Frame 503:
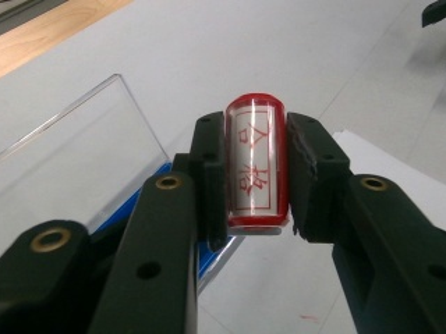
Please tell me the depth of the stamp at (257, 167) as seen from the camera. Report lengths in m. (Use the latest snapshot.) 0.101 metres
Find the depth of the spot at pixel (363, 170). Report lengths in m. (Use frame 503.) 0.270 metres
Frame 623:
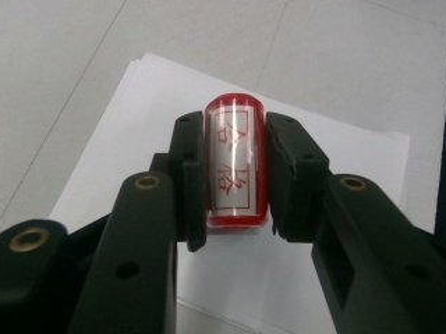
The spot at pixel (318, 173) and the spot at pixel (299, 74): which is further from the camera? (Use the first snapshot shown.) The spot at pixel (299, 74)
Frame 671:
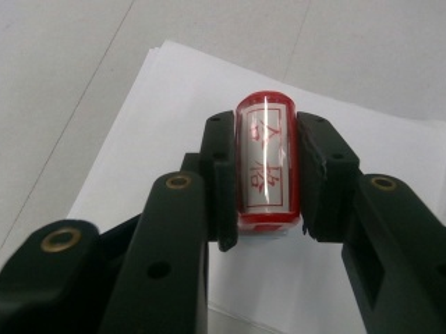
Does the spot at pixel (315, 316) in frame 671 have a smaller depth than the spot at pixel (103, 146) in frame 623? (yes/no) Yes
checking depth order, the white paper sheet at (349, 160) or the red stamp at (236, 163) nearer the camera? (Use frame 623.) The red stamp
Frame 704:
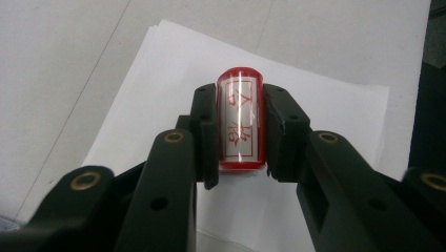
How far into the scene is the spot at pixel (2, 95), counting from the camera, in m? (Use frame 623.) 0.150 metres
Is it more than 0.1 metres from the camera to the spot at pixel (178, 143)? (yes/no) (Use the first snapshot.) Yes
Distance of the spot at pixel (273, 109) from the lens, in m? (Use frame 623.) 0.164 metres
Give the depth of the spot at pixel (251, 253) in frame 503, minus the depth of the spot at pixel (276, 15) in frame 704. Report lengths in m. 0.078 metres
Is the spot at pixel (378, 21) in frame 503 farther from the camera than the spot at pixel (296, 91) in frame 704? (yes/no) Yes
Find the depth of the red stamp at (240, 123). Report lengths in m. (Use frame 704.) 0.101 metres
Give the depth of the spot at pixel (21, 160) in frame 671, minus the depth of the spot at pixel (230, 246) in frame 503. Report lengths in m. -0.090 metres
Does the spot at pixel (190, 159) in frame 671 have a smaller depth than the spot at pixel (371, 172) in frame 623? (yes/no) Yes
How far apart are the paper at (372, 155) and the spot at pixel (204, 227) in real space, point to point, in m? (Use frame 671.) 0.106 metres
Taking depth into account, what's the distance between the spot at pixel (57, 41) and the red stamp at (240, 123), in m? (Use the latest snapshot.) 0.130 metres
